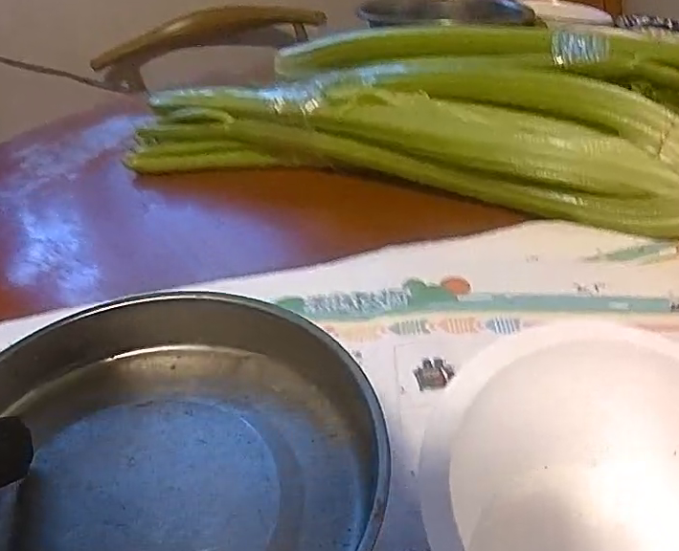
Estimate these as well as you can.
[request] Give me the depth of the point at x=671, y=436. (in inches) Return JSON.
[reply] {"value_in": 5.9}
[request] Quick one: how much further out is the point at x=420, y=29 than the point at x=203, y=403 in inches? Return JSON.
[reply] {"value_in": 10.3}
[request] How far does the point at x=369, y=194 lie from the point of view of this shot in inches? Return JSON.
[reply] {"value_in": 13.8}
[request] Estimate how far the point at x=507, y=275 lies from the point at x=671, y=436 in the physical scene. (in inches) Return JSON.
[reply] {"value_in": 5.0}
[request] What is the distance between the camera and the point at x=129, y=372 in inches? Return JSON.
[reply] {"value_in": 6.9}
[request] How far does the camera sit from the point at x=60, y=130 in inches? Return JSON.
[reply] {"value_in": 23.4}
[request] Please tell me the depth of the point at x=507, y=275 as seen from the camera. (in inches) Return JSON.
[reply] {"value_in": 10.6}
